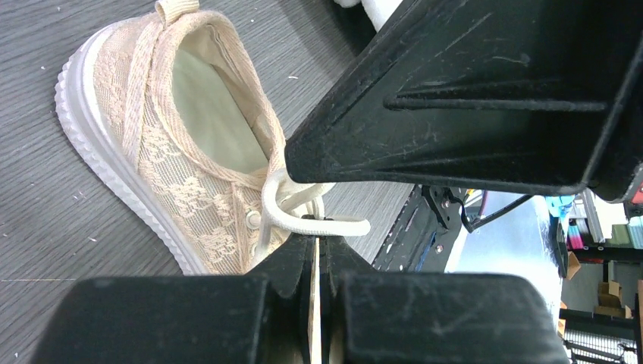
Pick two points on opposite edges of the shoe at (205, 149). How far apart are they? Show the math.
Real size ≈ 8.9 cm
Endpoints: (126, 204), (271, 105)
Apparent size = √((271 - 126)² + (204 - 105)²) = 176 px
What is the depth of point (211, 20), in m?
0.123
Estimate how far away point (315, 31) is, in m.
0.290
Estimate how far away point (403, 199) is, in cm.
35.7
